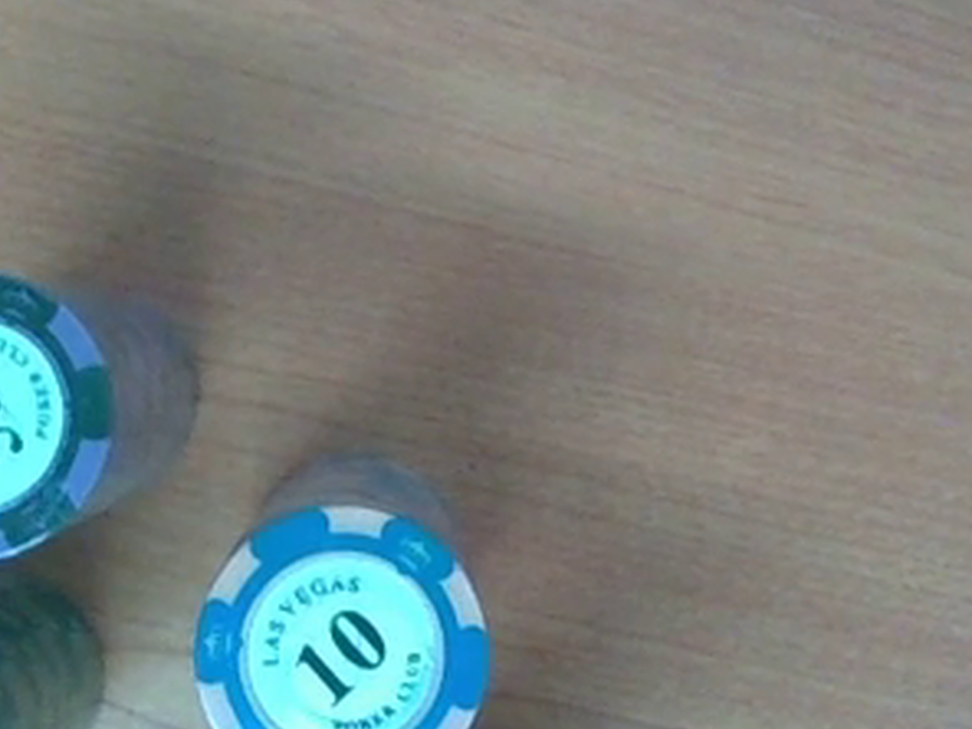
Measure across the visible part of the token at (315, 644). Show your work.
True span ≈ 3.9 cm
Edge pixels: (200, 689), (470, 586)
Apparent span = √((470 - 200)² + (689 - 586)²) = 289 px
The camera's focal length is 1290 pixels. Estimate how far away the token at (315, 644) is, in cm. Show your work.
Distance from the camera = focal length × true span / apparent span = 1290 × 3.9 / 289 = 17.4 cm
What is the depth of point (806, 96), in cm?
25.2
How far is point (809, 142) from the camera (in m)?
0.251
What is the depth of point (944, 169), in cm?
25.1
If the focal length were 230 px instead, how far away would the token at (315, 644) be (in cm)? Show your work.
Distance from the camera = focal length × true span / apparent span = 230 × 3.9 / 289 = 3.1 cm
